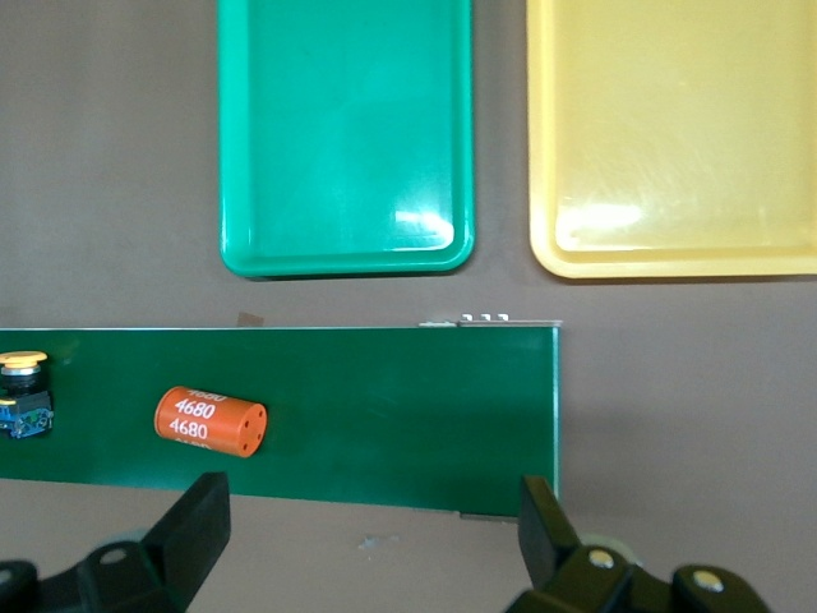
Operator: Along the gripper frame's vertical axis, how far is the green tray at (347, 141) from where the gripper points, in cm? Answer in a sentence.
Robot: The up/down move of the end effector in its own frame that lines it up with the green tray at (347, 141) is 18.6 centimeters up.
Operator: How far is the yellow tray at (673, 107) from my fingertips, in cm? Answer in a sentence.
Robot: Measured at the fingertips, my distance to the yellow tray at (673, 107) is 42.4 centimeters.
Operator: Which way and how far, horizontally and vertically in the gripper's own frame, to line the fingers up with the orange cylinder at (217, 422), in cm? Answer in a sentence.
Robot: To line the gripper up with the orange cylinder at (217, 422) in its own frame, it should move 14.8 centimeters left and 6.2 centimeters down.
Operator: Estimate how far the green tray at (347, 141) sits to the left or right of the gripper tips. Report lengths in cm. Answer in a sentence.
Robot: The lateral shift required before the jaws line up with the green tray at (347, 141) is 4.9 centimeters left.
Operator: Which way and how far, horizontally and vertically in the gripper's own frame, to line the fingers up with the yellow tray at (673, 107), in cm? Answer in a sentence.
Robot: In the gripper's frame, pointing the fingers straight at the yellow tray at (673, 107) calls for a shift of 24.1 centimeters right and 20.2 centimeters up.
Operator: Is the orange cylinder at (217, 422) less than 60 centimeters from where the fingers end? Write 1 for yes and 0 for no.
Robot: 1
